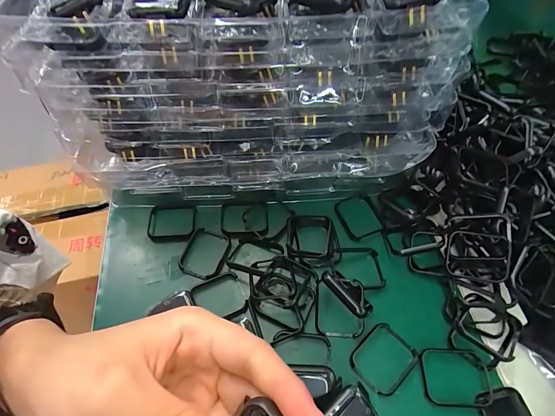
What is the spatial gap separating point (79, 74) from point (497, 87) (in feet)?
1.494

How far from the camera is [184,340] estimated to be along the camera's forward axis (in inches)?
5.82

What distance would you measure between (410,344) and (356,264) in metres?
0.075

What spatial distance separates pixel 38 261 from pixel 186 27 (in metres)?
0.256

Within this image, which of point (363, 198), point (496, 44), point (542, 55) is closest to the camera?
point (363, 198)

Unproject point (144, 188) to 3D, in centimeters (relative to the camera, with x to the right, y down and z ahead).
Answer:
(-12.3, -1.8, 30.3)

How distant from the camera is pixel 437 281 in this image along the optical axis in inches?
10.94

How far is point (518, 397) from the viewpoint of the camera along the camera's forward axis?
0.753ft

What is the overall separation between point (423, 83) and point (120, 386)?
264 millimetres

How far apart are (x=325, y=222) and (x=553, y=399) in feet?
0.661

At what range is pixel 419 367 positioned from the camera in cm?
24.0

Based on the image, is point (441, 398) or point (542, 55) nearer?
point (441, 398)

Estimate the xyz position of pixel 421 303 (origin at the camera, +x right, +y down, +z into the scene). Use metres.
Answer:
(0.118, 0.078, 0.272)

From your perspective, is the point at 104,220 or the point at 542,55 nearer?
the point at 542,55

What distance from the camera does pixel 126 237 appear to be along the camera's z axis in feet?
1.050

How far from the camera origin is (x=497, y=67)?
0.434 metres

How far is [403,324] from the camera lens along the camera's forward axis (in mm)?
261

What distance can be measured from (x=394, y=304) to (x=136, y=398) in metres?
0.211

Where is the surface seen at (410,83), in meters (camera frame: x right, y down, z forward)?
(0.097, -0.091, 0.245)

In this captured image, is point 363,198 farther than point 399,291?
Yes

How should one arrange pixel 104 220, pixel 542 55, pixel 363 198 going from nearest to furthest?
1. pixel 363 198
2. pixel 542 55
3. pixel 104 220

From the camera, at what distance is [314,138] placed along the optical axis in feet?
0.877

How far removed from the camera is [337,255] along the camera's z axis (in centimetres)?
28.4
